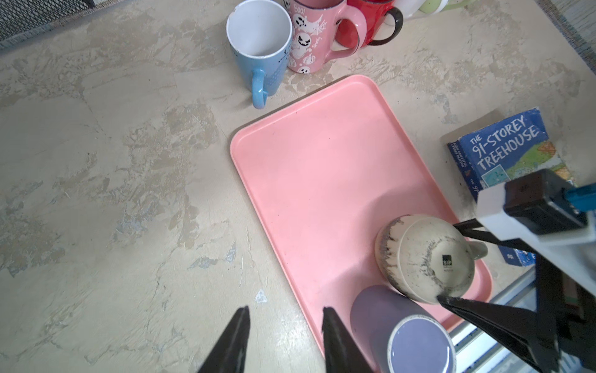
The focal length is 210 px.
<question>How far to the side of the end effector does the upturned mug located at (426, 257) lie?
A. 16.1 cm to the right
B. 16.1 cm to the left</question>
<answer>A</answer>
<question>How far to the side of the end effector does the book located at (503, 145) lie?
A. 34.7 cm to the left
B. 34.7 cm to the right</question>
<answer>B</answer>
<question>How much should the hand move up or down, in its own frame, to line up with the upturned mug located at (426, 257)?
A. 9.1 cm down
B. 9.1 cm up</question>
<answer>A</answer>
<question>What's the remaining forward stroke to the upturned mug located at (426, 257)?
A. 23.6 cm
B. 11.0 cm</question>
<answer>B</answer>
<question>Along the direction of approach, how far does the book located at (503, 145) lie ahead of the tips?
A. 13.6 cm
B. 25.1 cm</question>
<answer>B</answer>
